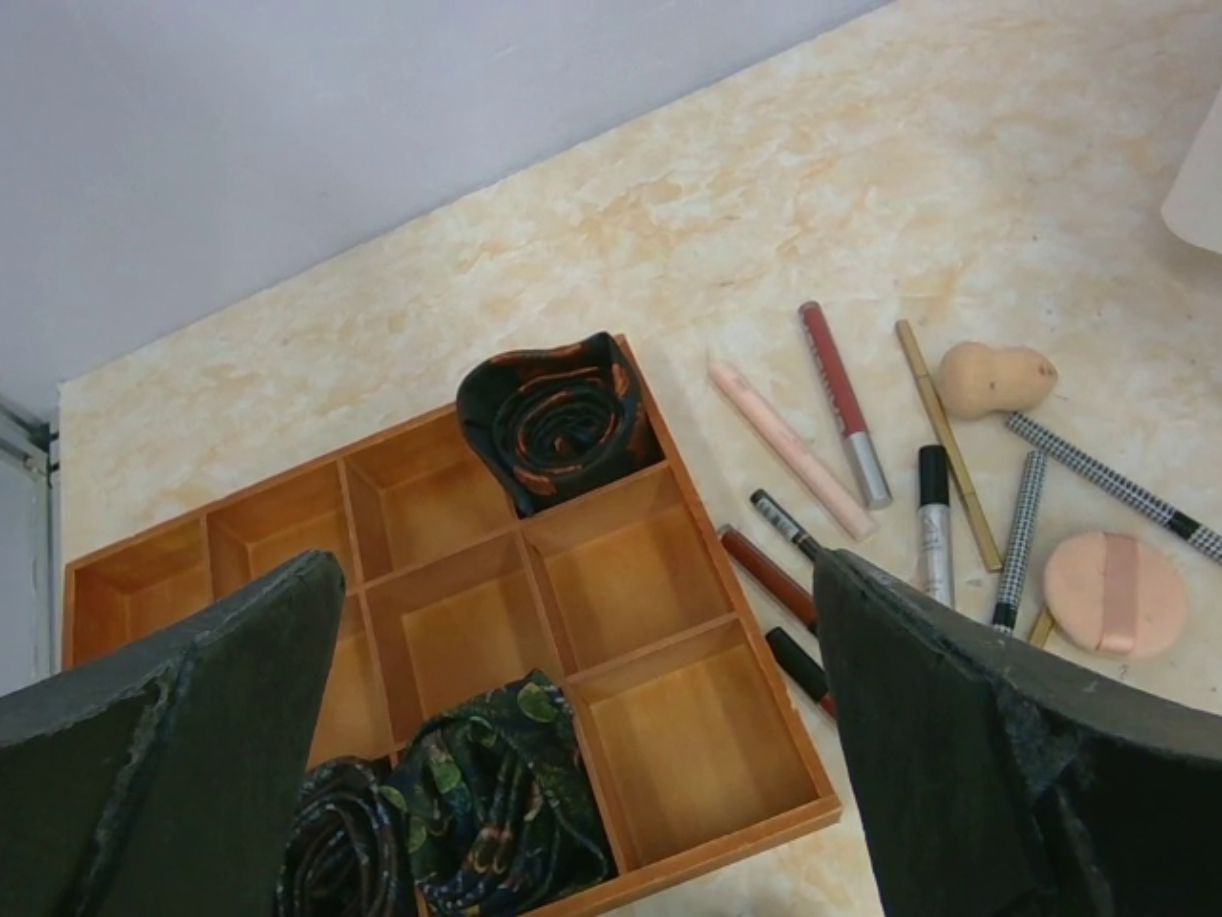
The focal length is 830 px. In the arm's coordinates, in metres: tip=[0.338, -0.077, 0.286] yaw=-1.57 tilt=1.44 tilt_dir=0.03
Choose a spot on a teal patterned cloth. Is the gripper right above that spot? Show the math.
Teal patterned cloth: pixel (489, 791)
Where the gripper would land: (720, 811)
Gap right in the image ≈ -0.086 m
Gap up in the image ≈ 0.001 m
Image right, in the arm's axes = (cos(yaw), sin(yaw)) = (cos(-1.57), sin(-1.57)) = (0.001, -1.000)
Image up, in the arm's axes = (-sin(yaw), cos(yaw)) = (1.000, 0.001)
Move = gap right * image right + gap up * image up = -0.086 * (0.001, -1.000) + 0.001 * (1.000, 0.001) = (0.001, 0.086) m
New position = tip + move = (0.338, -0.077) + (0.001, 0.086) = (0.339, 0.009) m
Length of the move = sqrt(0.001^2 + 0.086^2) = 0.086 m
Lined up (within 0.02 m)? 0.086 >= 0.02, so no
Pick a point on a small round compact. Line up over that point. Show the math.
Small round compact: pixel (1114, 583)
Where the gripper would land: (720, 811)
Gap right in the image ≈ 0.183 m
Gap up in the image ≈ 0.083 m
Image right, in the arm's axes = (cos(yaw), sin(yaw)) = (cos(-1.57), sin(-1.57)) = (0.001, -1.000)
Image up, in the arm's axes = (-sin(yaw), cos(yaw)) = (1.000, 0.001)
Move = gap right * image right + gap up * image up = 0.183 * (0.001, -1.000) + 0.083 * (1.000, 0.001) = (0.083, -0.183) m
New position = tip + move = (0.338, -0.077) + (0.083, -0.183) = (0.421, -0.260) m
Length of the move = sqrt(0.083^2 + (-0.183)^2) = 0.201 m
Lined up already (within 0.02 m)? 0.201 >= 0.02, so no
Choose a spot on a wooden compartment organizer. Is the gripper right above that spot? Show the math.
Wooden compartment organizer: pixel (585, 593)
Where the gripper would land: (720, 811)
Gap right in the image ≈ -0.060 m
Gap up in the image ≈ 0.109 m
Image right, in the arm's axes = (cos(yaw), sin(yaw)) = (cos(-1.57), sin(-1.57)) = (0.001, -1.000)
Image up, in the arm's axes = (-sin(yaw), cos(yaw)) = (1.000, 0.001)
Move = gap right * image right + gap up * image up = -0.060 * (0.001, -1.000) + 0.109 * (1.000, 0.001) = (0.109, 0.060) m
New position = tip + move = (0.338, -0.077) + (0.109, 0.060) = (0.447, -0.017) m
Length of the move = sqrt(0.109^2 + 0.060^2) = 0.124 m
Lined up (within 0.02 m)? 0.124 >= 0.02, so no
